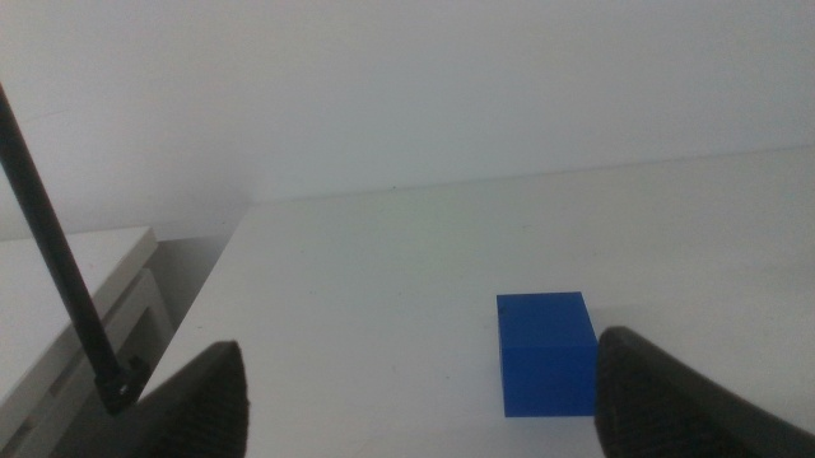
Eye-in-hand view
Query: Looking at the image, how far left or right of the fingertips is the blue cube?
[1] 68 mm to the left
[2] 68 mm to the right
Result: 2
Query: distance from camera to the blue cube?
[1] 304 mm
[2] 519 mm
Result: 1
